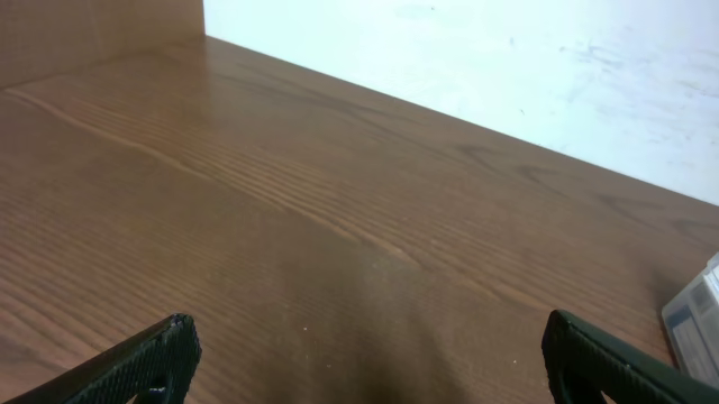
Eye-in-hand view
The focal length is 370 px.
Say how far the tool tip is from the container at (700, 320). Answer in m. Use a full sentence.
=> From the fingertips, the distance to the container at (700, 320) comes to 0.334 m.
